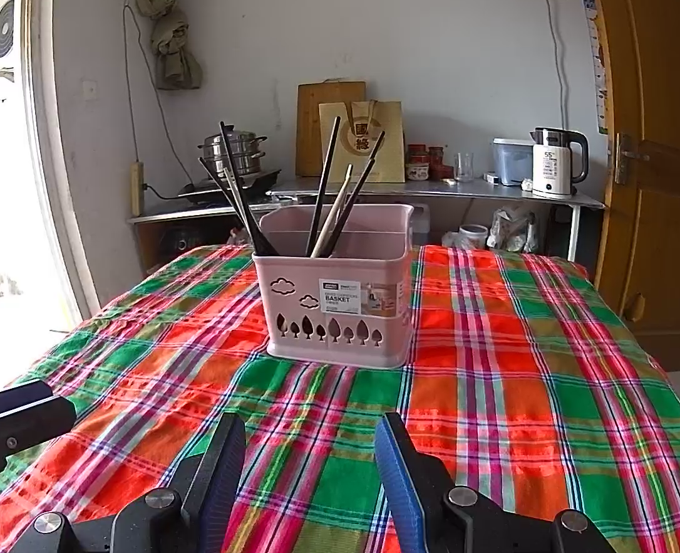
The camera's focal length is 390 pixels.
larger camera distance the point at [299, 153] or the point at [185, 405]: The point at [299, 153]
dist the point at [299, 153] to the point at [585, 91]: 1.39 m
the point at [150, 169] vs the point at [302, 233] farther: The point at [150, 169]
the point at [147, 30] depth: 1.38 m
